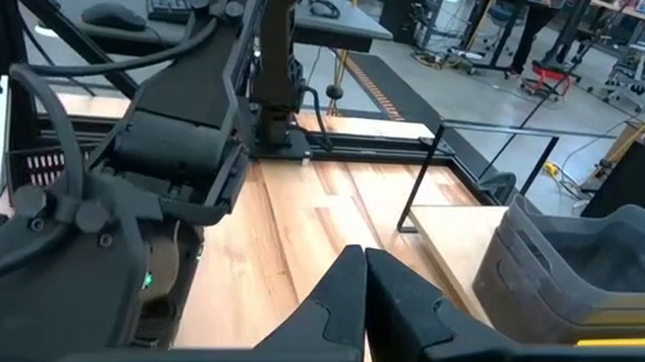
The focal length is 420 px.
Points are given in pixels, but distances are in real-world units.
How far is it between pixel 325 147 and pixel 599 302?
19.53 inches

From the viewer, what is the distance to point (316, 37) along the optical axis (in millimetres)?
1022

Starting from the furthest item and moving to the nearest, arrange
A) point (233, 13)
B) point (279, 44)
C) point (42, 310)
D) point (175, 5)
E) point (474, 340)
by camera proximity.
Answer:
1. point (175, 5)
2. point (279, 44)
3. point (233, 13)
4. point (42, 310)
5. point (474, 340)

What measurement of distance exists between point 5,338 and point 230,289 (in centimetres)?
31.6

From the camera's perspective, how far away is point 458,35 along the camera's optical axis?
4880mm

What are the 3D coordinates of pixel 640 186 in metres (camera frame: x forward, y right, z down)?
(2.130, 1.669, 0.027)

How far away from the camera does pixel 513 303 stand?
1.409 feet

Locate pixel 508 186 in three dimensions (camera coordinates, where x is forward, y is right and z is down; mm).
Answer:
(752, 341, 10)

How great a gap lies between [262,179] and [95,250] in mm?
498

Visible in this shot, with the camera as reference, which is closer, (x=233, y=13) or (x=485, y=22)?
(x=233, y=13)

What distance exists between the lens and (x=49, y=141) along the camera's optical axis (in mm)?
601

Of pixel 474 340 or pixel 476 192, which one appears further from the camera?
pixel 476 192

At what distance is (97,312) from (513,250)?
1.307 ft

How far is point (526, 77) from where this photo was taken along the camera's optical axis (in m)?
4.743

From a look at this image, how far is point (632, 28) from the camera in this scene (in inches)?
192.16

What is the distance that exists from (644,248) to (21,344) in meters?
0.583

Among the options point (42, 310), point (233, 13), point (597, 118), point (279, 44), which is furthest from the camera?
point (597, 118)

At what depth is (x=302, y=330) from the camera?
0.062 meters

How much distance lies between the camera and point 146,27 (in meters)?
0.930

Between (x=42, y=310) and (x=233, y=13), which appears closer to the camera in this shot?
(x=42, y=310)

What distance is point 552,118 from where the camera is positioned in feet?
12.660

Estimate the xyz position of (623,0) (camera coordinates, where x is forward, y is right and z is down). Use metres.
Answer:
(4.742, 3.491, -2.088)

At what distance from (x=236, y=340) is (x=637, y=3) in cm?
613.6
